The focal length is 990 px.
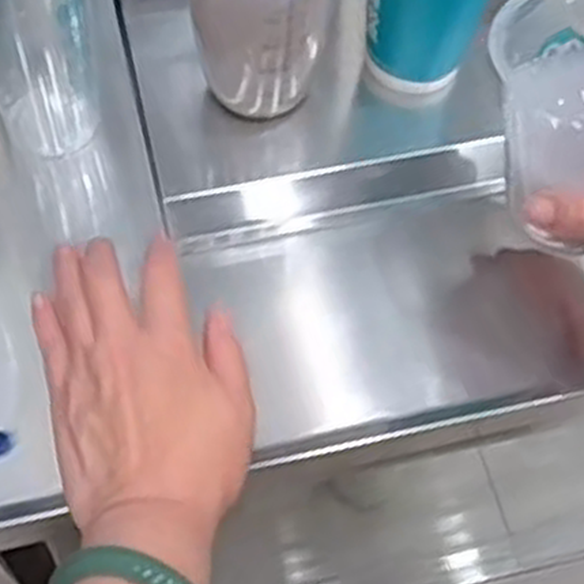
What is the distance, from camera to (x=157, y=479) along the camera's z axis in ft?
1.378

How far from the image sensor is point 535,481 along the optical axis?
120.6 centimetres

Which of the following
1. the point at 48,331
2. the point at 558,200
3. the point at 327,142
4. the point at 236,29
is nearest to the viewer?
the point at 558,200

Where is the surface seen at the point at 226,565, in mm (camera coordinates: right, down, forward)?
(-79, 318, 1213)

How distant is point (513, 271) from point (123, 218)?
250mm

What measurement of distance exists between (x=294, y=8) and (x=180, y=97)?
0.576 ft

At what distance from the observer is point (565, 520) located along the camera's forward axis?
1.193 metres

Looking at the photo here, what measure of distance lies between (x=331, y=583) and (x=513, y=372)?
0.727m

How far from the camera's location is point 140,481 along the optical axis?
42.0cm

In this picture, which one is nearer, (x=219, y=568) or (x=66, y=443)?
(x=66, y=443)

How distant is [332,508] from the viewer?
1241 mm

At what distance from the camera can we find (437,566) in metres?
1.229

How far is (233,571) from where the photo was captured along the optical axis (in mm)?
1215

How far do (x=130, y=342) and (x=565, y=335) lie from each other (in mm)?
259

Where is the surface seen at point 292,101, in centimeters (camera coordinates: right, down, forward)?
(0.0, -11.8, 60.5)

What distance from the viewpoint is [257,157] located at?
64.2 centimetres

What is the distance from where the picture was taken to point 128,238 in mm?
652

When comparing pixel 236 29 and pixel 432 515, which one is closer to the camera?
pixel 236 29

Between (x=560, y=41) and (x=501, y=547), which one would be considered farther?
(x=501, y=547)

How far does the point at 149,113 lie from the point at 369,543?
73.9 cm

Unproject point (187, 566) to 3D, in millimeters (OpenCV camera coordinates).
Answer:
(-40, 102, 388)

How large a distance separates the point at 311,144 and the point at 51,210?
17.4cm

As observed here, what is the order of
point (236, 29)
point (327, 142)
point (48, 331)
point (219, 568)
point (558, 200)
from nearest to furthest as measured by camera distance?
point (558, 200) < point (48, 331) < point (236, 29) < point (327, 142) < point (219, 568)
